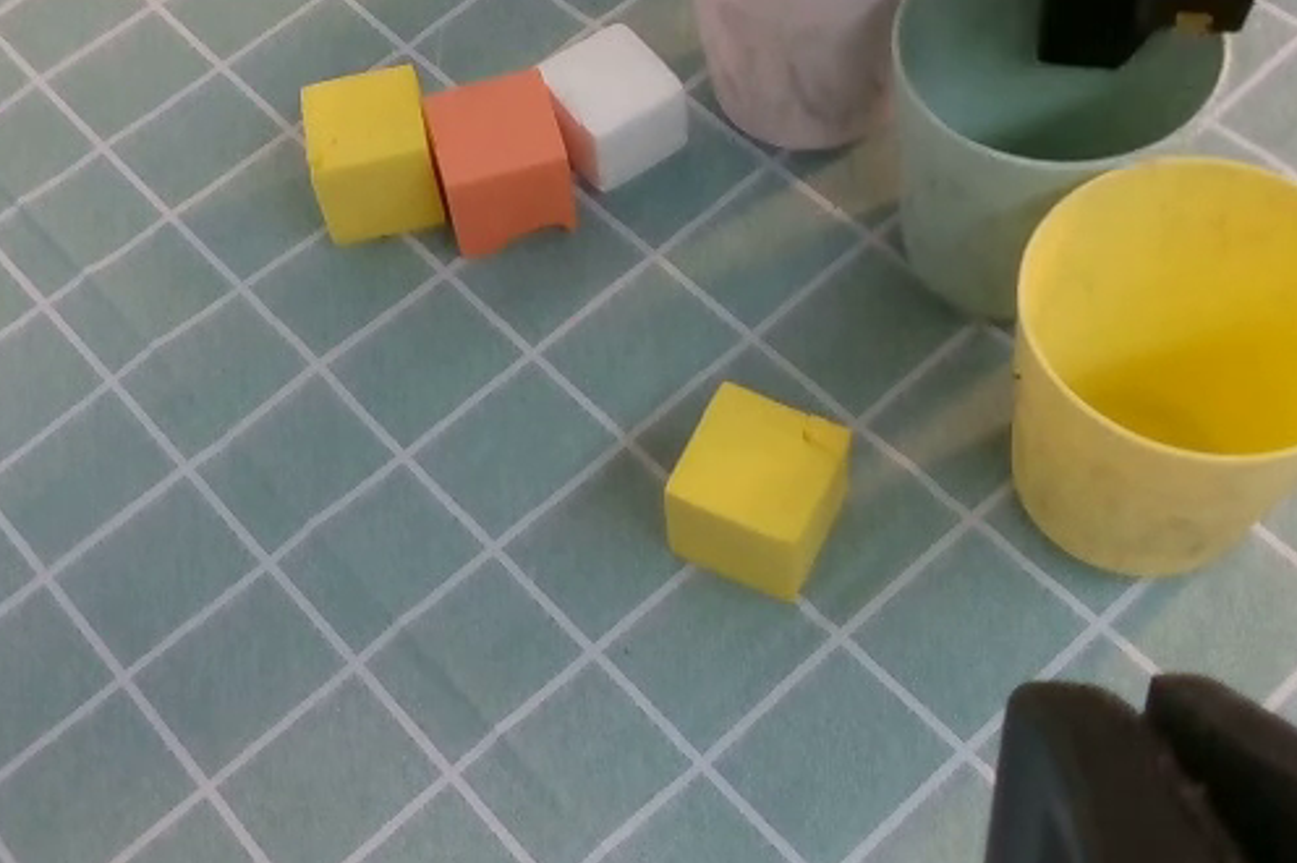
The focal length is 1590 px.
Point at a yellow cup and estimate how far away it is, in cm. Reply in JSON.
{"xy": [1178, 359], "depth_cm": 39.6}
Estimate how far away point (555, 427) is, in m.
0.44
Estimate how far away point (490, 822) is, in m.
0.38
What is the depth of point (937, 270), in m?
0.44
